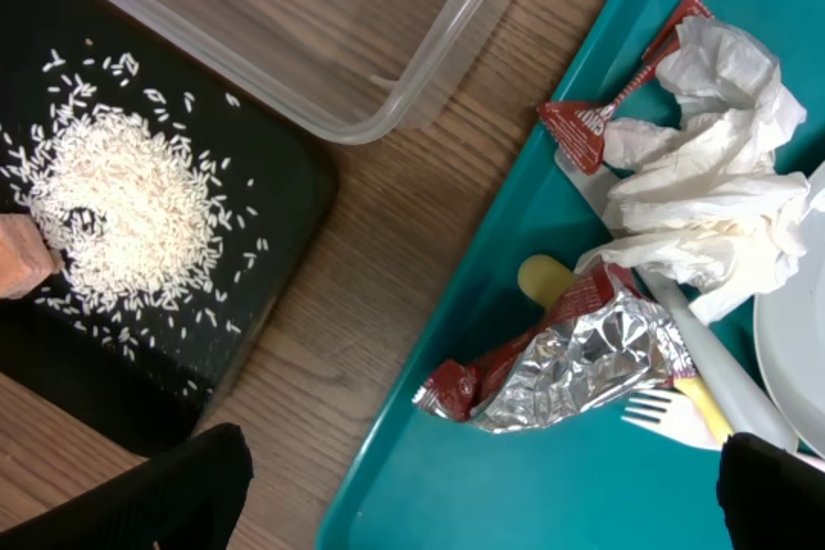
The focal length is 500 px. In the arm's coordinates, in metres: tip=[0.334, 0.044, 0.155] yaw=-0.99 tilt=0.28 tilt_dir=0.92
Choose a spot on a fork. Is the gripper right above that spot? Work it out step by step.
Fork: at (662, 411)
Spot straight below the gripper: (515, 285)
Error right in the picture ≈ 0.076 m
Error up in the picture ≈ -0.062 m
Picture right, in the arm's axes = (cos(yaw), sin(yaw)) = (cos(-0.99), sin(-0.99)) = (0.549, -0.836)
Picture up, in the arm's axes = (-sin(yaw), cos(yaw)) = (0.836, 0.549)
Move = error right * picture right + error up * picture up = 0.076 * (0.549, -0.836) + (-0.062) * (0.836, 0.549) = (-0.010, -0.098) m
New position = tip + move = (0.334, 0.044) + (-0.010, -0.098) = (0.324, -0.054) m
Length of the move = sqrt((-0.010)^2 + (-0.098)^2) = 0.099 m
Lined up (within 0.02 m)? 0.099 >= 0.02, so no
